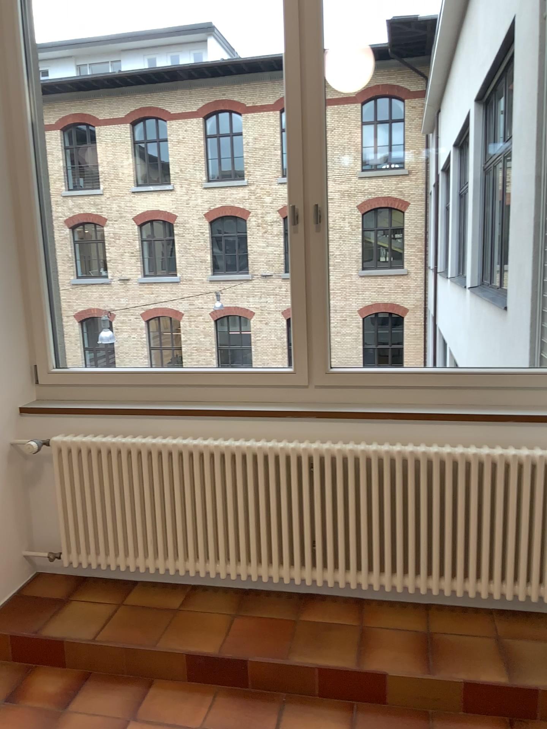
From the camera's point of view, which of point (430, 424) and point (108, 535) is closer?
point (430, 424)

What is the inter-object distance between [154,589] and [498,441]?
160cm

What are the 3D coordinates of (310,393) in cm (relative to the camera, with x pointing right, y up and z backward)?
(16, -15, -255)

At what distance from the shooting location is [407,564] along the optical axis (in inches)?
94.9

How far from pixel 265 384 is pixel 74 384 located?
88 cm

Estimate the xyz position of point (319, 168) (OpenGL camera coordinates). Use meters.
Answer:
(0.19, 0.75, -2.41)

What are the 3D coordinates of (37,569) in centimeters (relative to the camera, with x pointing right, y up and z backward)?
(-109, -99, -281)

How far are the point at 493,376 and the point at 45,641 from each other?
2051 mm

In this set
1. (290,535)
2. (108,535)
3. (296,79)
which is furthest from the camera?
(108,535)

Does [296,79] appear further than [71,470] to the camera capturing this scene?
No

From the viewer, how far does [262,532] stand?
2.52m

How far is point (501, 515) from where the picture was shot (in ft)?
7.53

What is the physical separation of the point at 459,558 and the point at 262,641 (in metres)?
0.82

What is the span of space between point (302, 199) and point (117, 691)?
6.47 feet

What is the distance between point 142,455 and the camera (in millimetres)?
2551

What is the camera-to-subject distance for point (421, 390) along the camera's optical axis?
2465 millimetres

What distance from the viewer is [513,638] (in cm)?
223

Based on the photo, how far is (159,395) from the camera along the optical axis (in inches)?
105

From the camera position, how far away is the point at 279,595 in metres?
2.60

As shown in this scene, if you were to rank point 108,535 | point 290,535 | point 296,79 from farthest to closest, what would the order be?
point 108,535 > point 290,535 > point 296,79

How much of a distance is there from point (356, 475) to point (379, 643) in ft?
2.02

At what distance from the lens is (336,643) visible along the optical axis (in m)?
2.23
